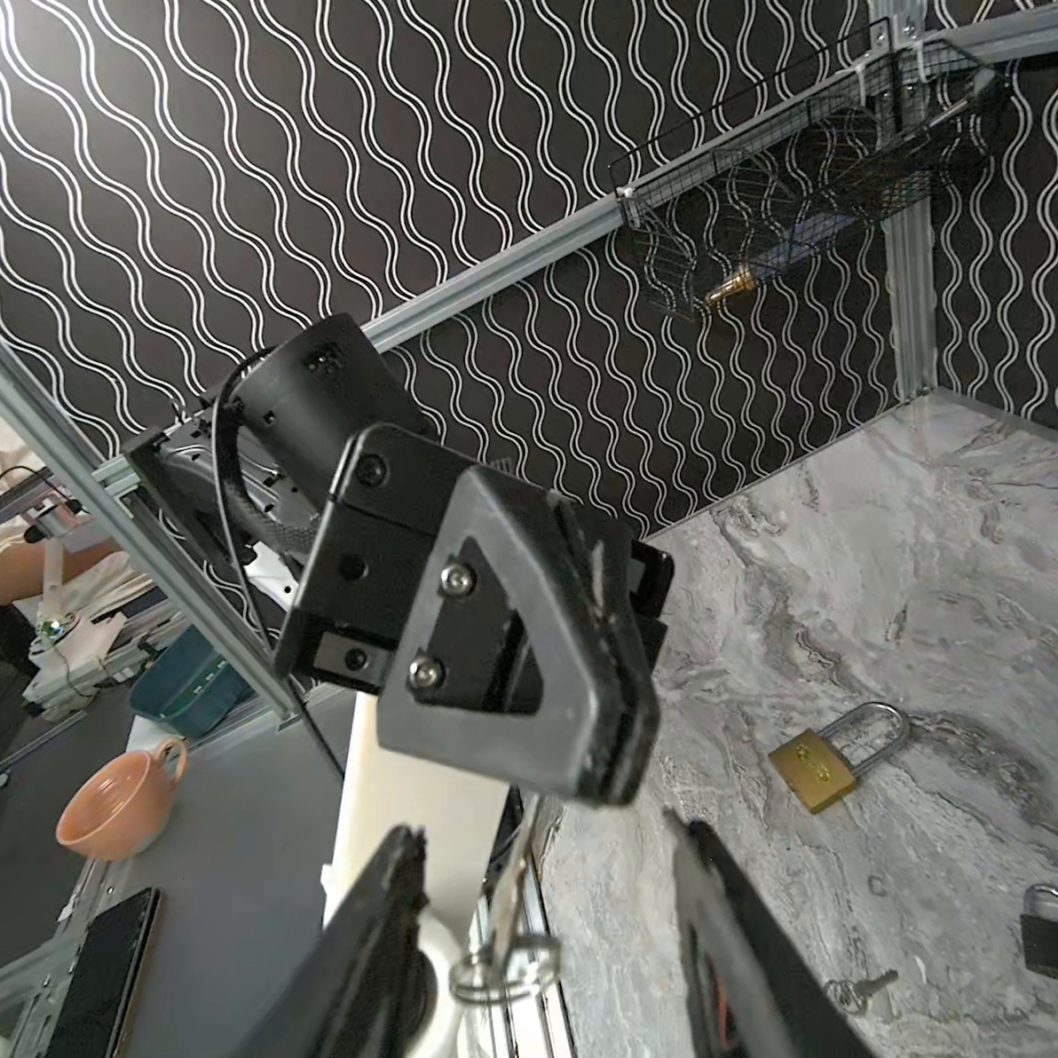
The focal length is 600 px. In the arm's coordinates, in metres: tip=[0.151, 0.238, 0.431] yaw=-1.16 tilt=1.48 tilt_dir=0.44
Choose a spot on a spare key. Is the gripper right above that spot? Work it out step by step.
Spare key: at (864, 990)
Going straight down, the gripper lands: below the picture
Offset right in the picture ≈ 0.075 m
Offset up in the picture ≈ 0.120 m
Picture right, in the arm's axes = (cos(yaw), sin(yaw)) = (cos(-1.16), sin(-1.16)) = (0.399, -0.917)
Picture up, in the arm's axes = (-sin(yaw), cos(yaw)) = (0.917, 0.399)
Move = offset right × picture right + offset up × picture up = 0.075 × (0.399, -0.917) + 0.120 × (0.917, 0.399) = (0.140, -0.021) m
Goal = tip + move = (0.151, 0.238) + (0.140, -0.021) = (0.291, 0.217) m
Length of the move = √(0.140² + (-0.021)²) = 0.142 m
Lined up (within 0.02 m)? 0.142 ≥ 0.02, so no
